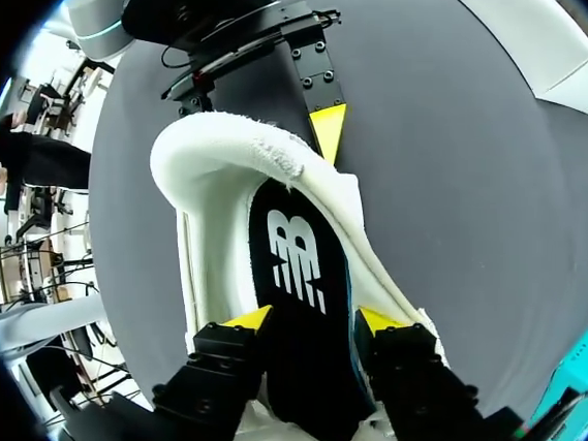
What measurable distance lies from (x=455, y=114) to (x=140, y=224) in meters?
0.336

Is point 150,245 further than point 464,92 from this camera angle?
Yes

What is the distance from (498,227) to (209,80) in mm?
259

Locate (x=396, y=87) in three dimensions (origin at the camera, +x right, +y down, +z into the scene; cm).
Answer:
(8.5, -11.8, 14.7)

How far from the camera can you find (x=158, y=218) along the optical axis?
7.62 inches

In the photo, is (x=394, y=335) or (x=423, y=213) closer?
(x=394, y=335)

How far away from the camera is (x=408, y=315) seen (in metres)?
0.088

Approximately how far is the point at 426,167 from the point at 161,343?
32.6 centimetres

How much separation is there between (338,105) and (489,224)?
0.153 meters

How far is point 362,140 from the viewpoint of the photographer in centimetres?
15.2

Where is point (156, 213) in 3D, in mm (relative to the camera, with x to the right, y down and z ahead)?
(-145, -9, 195)

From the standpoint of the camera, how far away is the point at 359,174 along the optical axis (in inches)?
5.99

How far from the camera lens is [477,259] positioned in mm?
127

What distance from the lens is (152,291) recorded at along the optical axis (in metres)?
0.195

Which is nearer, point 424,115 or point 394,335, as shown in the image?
point 394,335

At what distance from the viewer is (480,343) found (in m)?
0.119

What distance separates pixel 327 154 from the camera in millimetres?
114
